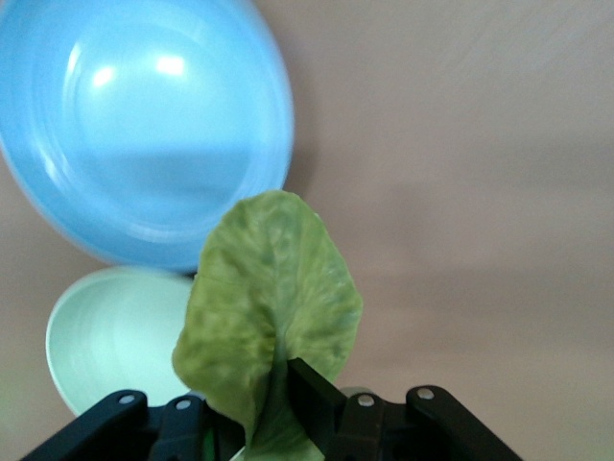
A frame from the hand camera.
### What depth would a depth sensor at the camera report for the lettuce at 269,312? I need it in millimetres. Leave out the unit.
136

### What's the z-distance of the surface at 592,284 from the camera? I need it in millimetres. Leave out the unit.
253

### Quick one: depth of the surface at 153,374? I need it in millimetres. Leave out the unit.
332

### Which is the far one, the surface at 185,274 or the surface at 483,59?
surface at 185,274

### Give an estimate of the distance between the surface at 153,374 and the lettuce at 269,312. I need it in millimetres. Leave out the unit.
252

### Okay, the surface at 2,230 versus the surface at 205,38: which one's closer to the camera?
surface at 205,38

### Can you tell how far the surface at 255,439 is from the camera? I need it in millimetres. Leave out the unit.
120

